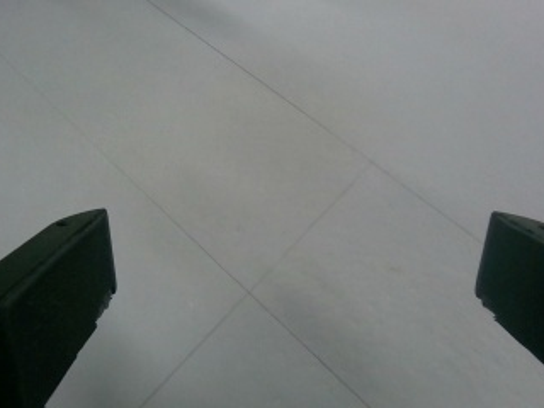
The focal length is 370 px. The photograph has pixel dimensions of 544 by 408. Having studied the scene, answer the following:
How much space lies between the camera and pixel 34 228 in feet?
0.563

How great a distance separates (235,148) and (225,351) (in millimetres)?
99

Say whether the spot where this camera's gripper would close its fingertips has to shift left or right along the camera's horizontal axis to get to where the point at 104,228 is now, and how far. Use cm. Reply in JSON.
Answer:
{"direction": "left", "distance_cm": 4.5}

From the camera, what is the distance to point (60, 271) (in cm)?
6.8

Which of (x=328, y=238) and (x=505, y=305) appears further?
(x=328, y=238)

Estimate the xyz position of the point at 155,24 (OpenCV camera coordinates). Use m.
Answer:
(-0.074, -0.113, 0.230)

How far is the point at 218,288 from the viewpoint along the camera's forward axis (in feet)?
0.541

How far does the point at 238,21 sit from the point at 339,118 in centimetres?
9.4

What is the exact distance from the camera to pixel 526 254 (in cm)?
8.0

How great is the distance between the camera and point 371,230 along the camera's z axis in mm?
179

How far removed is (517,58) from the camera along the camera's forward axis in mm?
230

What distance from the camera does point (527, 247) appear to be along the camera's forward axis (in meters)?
0.080

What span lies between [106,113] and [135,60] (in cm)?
4.0

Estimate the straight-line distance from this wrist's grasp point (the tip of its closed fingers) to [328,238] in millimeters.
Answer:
68

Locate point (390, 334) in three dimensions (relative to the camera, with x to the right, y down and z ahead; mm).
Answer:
(51, 56, 160)

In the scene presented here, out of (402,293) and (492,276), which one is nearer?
(492,276)

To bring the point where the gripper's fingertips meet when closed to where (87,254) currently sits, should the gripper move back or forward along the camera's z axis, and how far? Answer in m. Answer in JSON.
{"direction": "back", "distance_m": 0.035}

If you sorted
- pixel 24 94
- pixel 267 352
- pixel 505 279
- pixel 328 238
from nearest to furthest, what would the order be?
pixel 505 279, pixel 267 352, pixel 328 238, pixel 24 94

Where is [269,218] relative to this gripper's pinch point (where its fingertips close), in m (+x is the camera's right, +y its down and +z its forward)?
(-0.006, 0.001, 0.067)

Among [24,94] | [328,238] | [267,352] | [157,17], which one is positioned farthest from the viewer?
[157,17]

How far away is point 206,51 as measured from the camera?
0.222m

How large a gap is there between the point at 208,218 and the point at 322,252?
0.057 metres

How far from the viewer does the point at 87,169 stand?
18.6cm

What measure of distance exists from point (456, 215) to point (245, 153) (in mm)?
110

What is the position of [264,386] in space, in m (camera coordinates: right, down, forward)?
(-0.003, 0.074, 0.150)

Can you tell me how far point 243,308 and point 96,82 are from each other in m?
0.154

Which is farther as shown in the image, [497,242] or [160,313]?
[160,313]
